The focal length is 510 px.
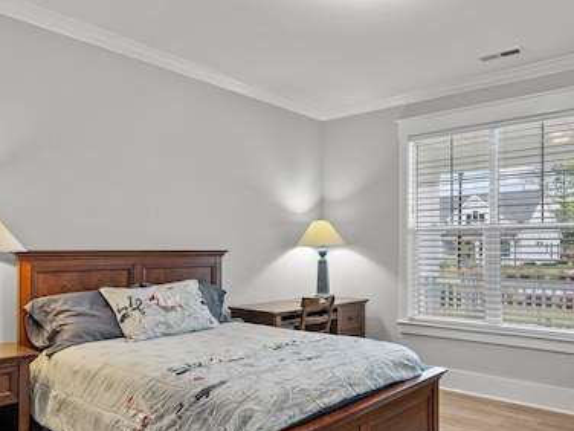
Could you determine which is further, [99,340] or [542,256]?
[542,256]

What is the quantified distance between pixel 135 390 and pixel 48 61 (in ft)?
7.33

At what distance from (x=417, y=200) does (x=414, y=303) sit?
0.94m

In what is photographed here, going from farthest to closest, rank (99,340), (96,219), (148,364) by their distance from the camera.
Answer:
(96,219) > (99,340) > (148,364)

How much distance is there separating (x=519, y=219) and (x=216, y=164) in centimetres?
250

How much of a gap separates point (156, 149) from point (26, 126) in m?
0.86

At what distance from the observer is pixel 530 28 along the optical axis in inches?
124

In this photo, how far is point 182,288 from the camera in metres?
3.49

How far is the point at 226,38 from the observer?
361 centimetres

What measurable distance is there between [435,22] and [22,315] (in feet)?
10.0

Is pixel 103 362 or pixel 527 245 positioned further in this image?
pixel 527 245

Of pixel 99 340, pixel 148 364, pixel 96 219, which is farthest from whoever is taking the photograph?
pixel 96 219

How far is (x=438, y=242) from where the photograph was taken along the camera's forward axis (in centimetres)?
435

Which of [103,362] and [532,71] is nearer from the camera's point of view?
[103,362]

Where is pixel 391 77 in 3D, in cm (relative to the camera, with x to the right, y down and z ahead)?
(87, -113, 416)

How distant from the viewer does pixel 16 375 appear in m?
2.76

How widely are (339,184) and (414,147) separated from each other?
883 millimetres

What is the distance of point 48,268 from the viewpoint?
328 centimetres

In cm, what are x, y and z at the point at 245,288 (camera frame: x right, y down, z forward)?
(-35, 64, 446)

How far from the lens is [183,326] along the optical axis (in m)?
3.24

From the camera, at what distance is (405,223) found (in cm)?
454

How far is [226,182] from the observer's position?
4402 mm

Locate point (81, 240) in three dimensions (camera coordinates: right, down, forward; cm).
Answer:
(-132, 18, 353)
